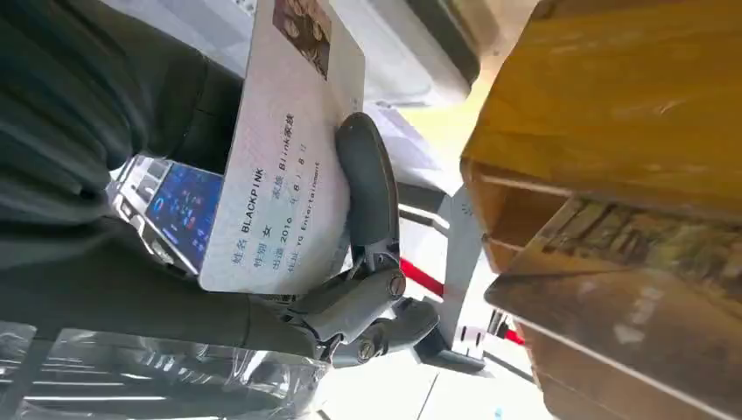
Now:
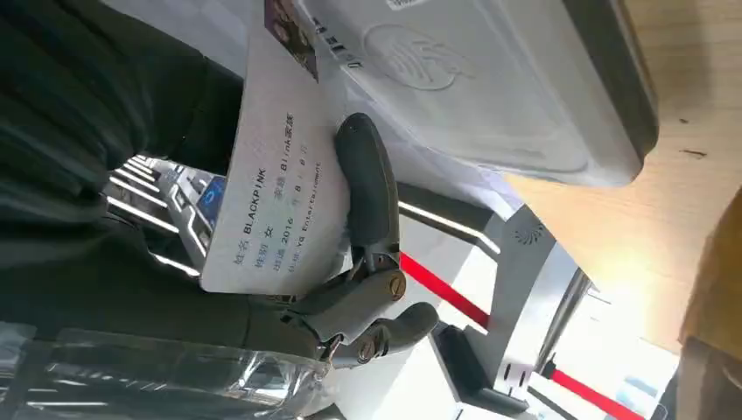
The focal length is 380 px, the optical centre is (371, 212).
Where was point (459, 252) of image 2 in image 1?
[419, 234]
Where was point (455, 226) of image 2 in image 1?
[415, 211]
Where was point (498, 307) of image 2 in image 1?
[450, 277]
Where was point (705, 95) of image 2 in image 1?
[496, 38]
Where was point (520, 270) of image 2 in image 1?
[467, 241]
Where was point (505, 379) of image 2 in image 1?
[462, 340]
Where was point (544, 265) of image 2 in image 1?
hidden
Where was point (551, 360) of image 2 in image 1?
[504, 321]
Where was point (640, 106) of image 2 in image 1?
[455, 46]
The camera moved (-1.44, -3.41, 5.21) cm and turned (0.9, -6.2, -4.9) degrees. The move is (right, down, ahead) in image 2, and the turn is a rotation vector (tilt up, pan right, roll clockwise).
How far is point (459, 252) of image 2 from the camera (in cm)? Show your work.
Same point in image 1: (419, 234)
Lens distortion: small
Without the rotation = (419, 234) rotated by (-0.9, 6.2, 4.9) degrees = (459, 246)
Parallax in y = 246 - 252 = -6 px, too small to triangulate
Estimated depth: about 306.6 cm
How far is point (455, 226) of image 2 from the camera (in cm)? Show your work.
Same point in image 1: (415, 211)
Lens distortion: small
Without the rotation = (415, 211) rotated by (-0.9, 6.2, 4.9) degrees = (457, 223)
Parallax in y = 223 - 226 = -3 px, too small to triangulate
Estimated depth: about 318.7 cm
